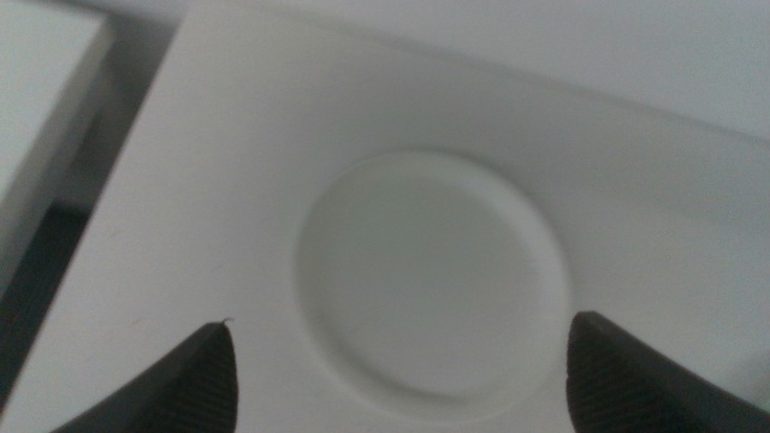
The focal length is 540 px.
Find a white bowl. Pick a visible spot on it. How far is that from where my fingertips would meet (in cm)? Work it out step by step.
Where the fingertips would meet: pixel (402, 358), depth ~ 11.9 cm
White bowl: pixel (430, 283), depth ~ 39.2 cm
Ahead = object depth - fingertip depth = 39.2 - 11.9 = 27.3 cm
Right of the fingertips ~ 2.9 cm
Down from the fingertips ~ 1.7 cm
Straight-line distance = sqrt(ahead**2 + right**2 + down**2) = sqrt(27.3**2 + 2.9**2 + 1.7**2) = 27.5 cm
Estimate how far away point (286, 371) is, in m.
0.349
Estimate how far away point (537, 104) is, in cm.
48.9
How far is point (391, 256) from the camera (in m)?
0.396
